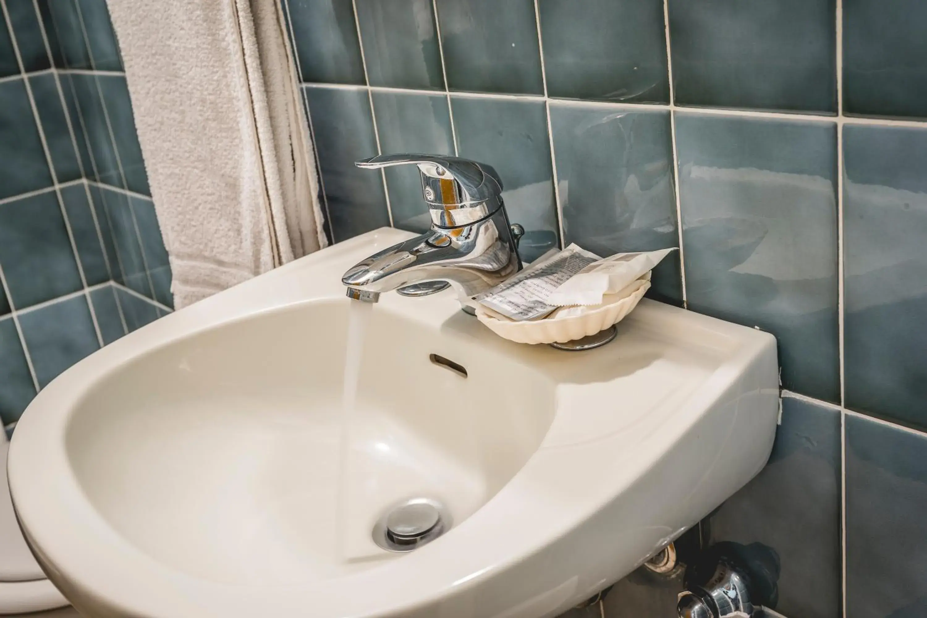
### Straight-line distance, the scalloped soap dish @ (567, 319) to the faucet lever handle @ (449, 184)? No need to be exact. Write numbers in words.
fourteen centimetres

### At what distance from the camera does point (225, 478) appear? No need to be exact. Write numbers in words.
one hundred five centimetres

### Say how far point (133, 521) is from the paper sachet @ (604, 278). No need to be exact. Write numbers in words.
thirty-nine centimetres

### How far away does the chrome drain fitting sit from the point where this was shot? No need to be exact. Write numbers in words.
ninety-nine centimetres

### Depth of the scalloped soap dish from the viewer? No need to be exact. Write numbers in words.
ninety centimetres

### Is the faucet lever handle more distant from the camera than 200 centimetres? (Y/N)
N

